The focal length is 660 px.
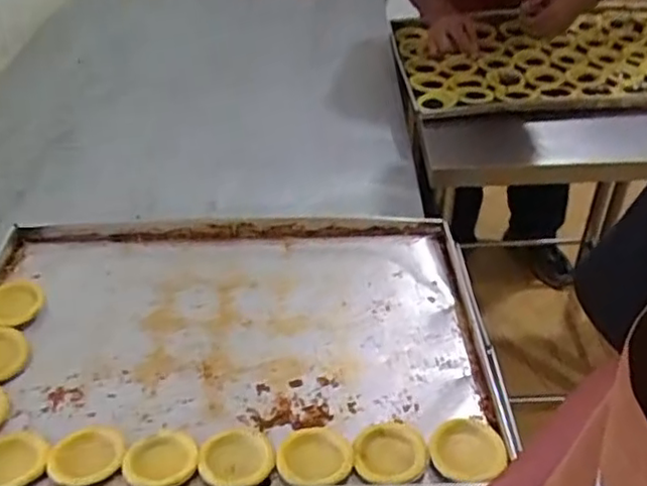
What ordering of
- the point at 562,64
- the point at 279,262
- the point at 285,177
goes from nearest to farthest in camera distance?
the point at 279,262 < the point at 562,64 < the point at 285,177

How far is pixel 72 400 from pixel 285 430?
23.9cm

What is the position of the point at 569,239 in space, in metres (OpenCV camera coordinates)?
(0.712, -0.011, 1.910)

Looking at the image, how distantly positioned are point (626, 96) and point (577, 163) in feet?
0.656

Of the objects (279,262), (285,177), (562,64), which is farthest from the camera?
(285,177)

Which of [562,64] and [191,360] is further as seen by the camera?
[562,64]

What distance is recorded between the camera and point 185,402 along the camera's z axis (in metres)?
0.717

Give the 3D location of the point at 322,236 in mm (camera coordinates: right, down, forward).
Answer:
(-1, -9, 925)

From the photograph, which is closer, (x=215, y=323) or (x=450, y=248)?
(x=215, y=323)

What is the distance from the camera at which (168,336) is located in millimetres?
792

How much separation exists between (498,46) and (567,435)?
1.059 m

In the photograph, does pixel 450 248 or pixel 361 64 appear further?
pixel 361 64

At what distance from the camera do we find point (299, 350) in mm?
774

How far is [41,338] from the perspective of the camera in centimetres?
78.4

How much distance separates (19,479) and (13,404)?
0.109 m

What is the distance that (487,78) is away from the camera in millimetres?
1249

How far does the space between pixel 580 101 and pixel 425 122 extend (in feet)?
0.907

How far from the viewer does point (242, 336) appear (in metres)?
0.797

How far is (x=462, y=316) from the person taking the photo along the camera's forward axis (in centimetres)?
80.7

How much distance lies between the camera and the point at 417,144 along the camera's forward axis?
1.152 metres

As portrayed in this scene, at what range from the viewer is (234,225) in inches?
36.02

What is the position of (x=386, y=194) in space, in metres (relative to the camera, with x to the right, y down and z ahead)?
(0.107, -0.083, 1.117)

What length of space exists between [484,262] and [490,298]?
0.137 m
